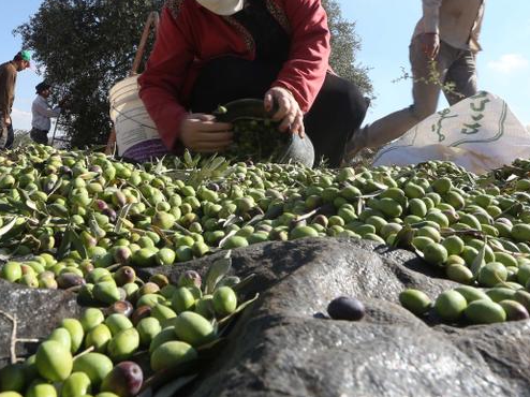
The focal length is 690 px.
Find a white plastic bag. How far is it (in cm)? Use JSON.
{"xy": [469, 136], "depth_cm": 246.9}
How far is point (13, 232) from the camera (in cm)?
118.9
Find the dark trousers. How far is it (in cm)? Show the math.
Pixel: (260, 77)
Opposite edges: (200, 73), (358, 125)
Span in the image = sqrt((358 - 200)^2 + (125 - 73)^2) = 166 px
Real span ≈ 54.9 cm
Depth = focal length * real span / span in the image = 690 * 54.9 / 166 = 228.2 cm
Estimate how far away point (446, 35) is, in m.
3.000
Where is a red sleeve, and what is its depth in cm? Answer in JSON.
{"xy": [304, 37], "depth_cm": 216.3}
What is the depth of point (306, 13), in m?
2.196
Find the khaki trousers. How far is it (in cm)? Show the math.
Pixel: (423, 93)
Opposite edges: (348, 157), (471, 52)
Span in the image = sqrt((471 - 348)^2 + (157 - 52)^2) = 162 px
Real span ≈ 70.3 cm
Depth = focal length * real span / span in the image = 690 * 70.3 / 162 = 299.4 cm
